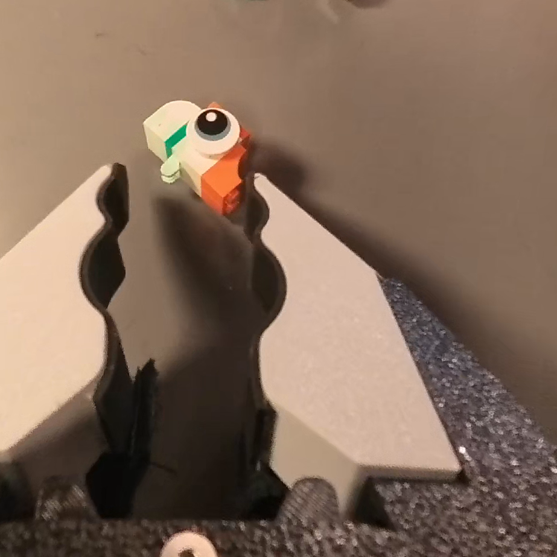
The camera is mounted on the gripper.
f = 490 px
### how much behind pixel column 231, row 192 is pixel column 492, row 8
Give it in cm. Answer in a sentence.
The additional distance from the camera to pixel column 492, row 8, beyond pixel column 231, row 192, is 5.1 cm.

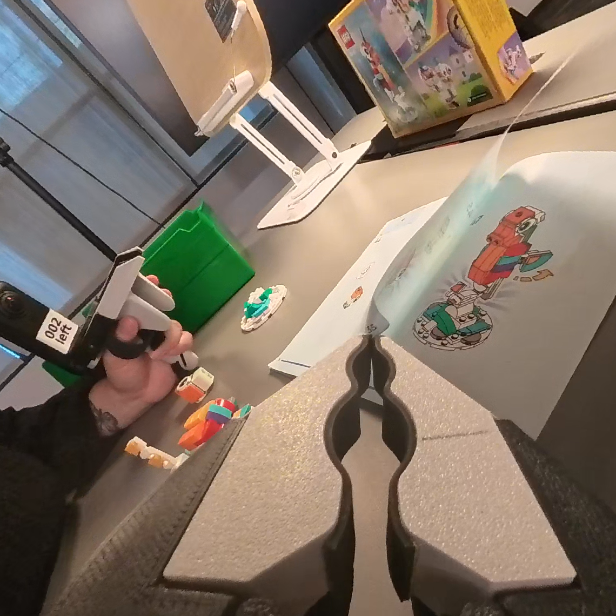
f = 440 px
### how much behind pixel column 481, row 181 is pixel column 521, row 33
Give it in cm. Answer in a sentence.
The additional distance from the camera to pixel column 521, row 33, beyond pixel column 481, row 181, is 176.0 cm.

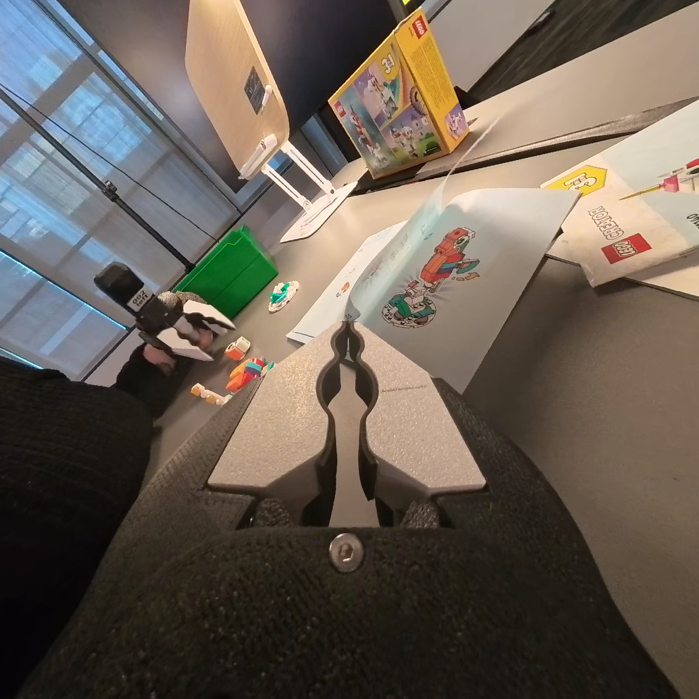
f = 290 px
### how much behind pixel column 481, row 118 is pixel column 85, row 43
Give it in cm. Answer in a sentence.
The additional distance from the camera to pixel column 85, row 43, beyond pixel column 481, row 118, is 163.6 cm.

